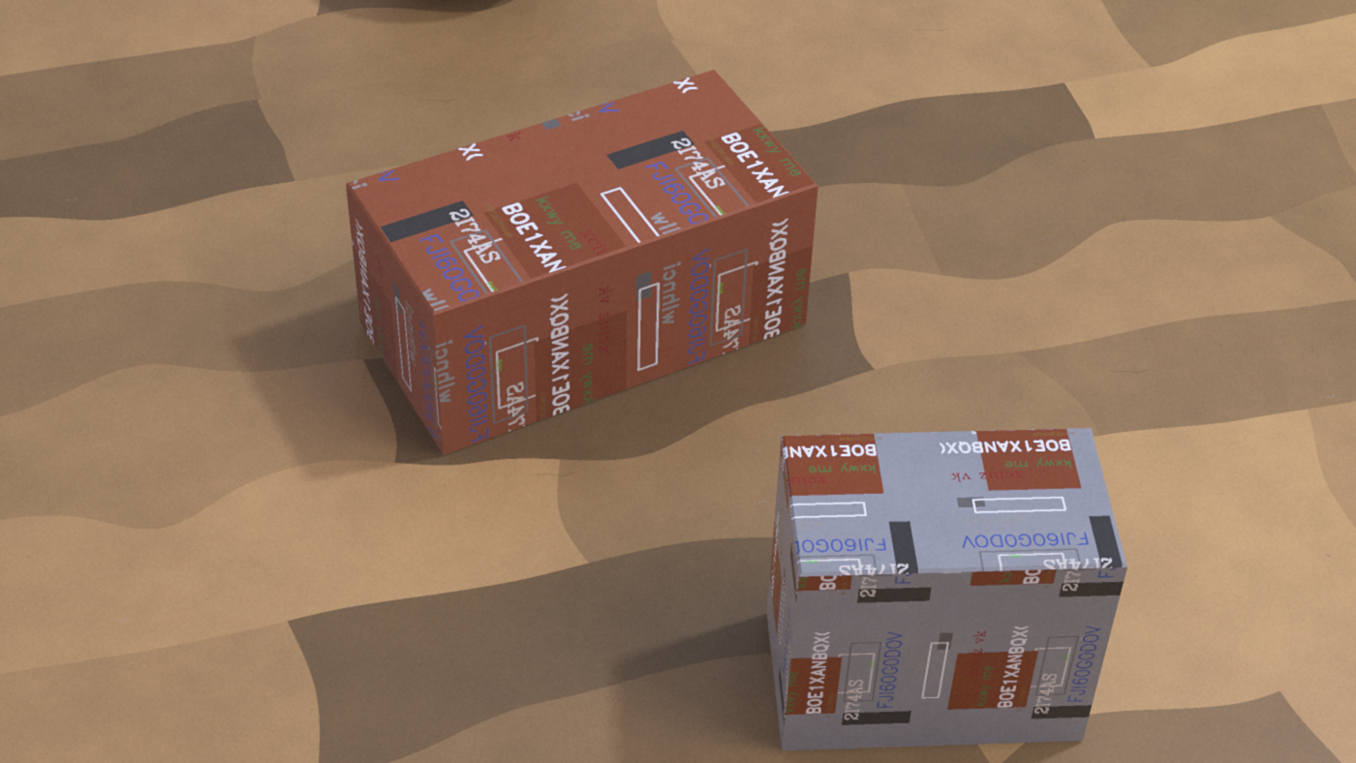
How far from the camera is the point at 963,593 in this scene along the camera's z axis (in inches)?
23.64

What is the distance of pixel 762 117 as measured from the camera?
0.86 m

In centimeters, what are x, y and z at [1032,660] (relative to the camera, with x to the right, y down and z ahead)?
(9.9, 7.8, 62.3)

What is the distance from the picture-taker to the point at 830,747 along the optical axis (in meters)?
0.65

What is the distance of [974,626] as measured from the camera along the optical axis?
61.1cm

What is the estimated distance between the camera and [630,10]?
2.971 feet

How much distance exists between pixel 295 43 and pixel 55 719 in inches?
13.09

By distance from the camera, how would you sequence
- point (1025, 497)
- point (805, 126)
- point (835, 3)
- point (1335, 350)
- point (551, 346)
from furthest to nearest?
1. point (835, 3)
2. point (805, 126)
3. point (1335, 350)
4. point (551, 346)
5. point (1025, 497)

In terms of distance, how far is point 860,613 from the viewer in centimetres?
60.4

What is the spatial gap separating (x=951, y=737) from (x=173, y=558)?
246 millimetres

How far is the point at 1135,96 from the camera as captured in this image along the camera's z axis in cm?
87.3

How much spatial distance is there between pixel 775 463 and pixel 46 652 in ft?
0.77

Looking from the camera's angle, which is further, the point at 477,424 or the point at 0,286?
the point at 0,286

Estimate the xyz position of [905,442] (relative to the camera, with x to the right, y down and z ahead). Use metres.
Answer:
(0.064, 0.017, 0.627)

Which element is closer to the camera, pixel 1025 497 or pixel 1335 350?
pixel 1025 497

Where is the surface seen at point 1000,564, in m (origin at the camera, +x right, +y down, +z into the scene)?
(0.086, 0.049, 0.595)

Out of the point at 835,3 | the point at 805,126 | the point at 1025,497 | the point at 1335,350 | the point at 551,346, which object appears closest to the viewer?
the point at 1025,497

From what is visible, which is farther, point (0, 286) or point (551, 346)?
point (0, 286)

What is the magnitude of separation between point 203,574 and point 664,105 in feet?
0.72

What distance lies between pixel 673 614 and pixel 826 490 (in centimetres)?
9.2

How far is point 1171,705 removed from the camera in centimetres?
66.3

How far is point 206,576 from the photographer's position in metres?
0.69

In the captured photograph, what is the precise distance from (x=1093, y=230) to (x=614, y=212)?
0.20 metres
